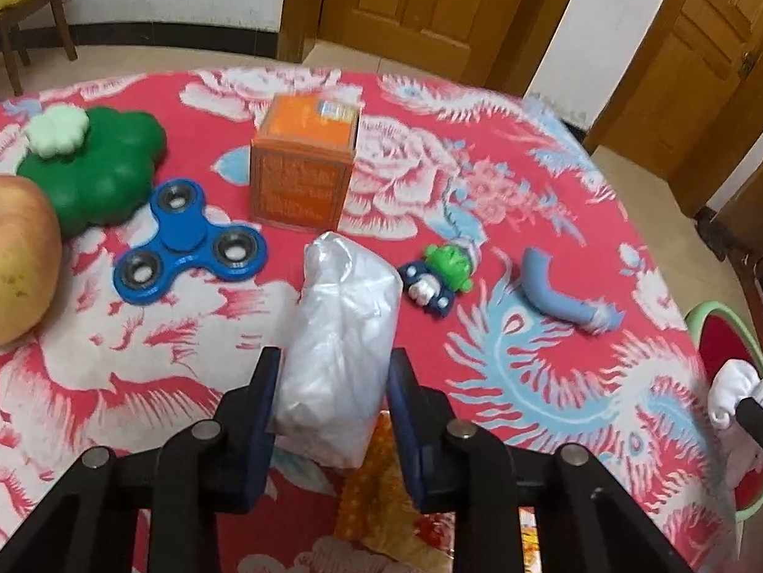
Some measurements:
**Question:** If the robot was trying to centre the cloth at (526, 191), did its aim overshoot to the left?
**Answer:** yes

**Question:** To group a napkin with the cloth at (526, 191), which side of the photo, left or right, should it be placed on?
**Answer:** right

